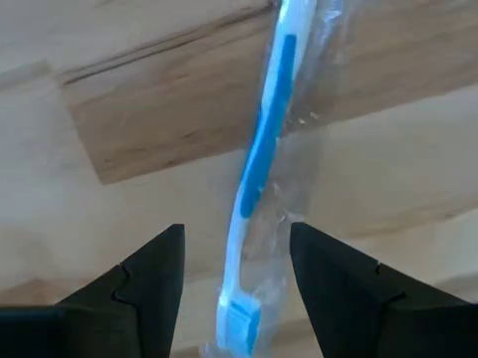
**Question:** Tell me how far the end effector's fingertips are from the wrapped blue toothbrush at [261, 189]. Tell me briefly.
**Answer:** The separation between the fingertips and the wrapped blue toothbrush at [261, 189] measures 0.022 m.

